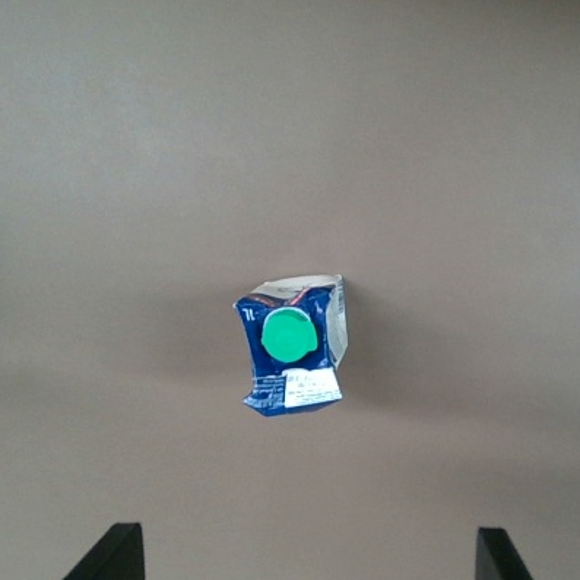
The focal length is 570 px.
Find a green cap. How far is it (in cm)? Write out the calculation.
Position in the image: (288, 333)
Edges: (275, 310), (299, 358)
Apparent size = √((299 - 275)² + (358 - 310)²) = 54 px
Real size ≈ 3.3 cm
Distance = focal length × real size / apparent size = 570 × 3.3 / 54 = 34.8 cm
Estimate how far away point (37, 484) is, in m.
0.572
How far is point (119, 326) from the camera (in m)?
0.545
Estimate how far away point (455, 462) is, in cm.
56.5
